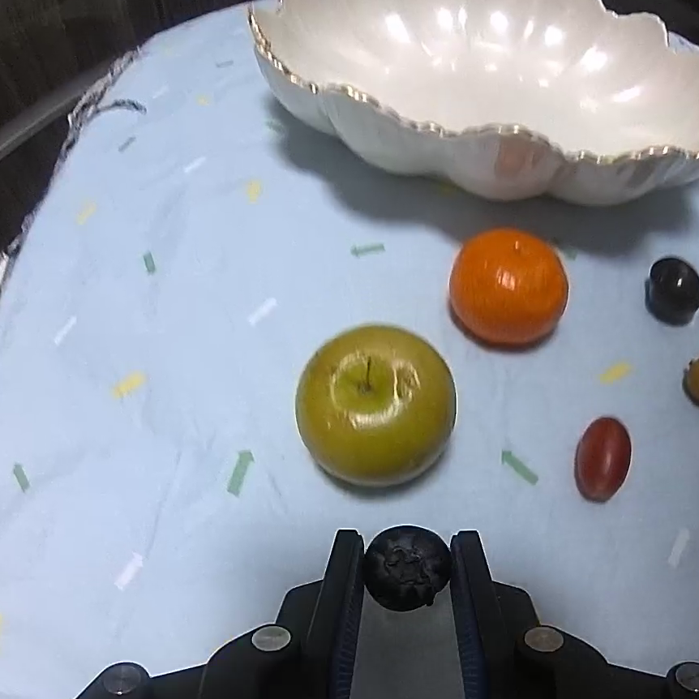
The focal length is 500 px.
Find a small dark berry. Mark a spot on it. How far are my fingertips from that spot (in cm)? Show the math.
Where the fingertips would meet: at (402, 552), depth ≈ 13.1 cm
Small dark berry: at (406, 568), depth ≈ 11.5 cm
Forward = object depth - fingertip depth = 11.5 - 13.1 = -1.6 cm
Right of the fingertips ≈ 0.1 cm
Down from the fingertips ≈ 0.0 cm
Straight-line distance = √(forward² + right² + down²) = √((-1.6)² + 0.1² + 0.0²) = 1.6 cm
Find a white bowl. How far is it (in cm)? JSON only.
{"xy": [498, 81], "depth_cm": 27.0}
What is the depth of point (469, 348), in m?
0.187
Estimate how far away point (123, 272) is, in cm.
19.7
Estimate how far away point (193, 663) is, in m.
0.135
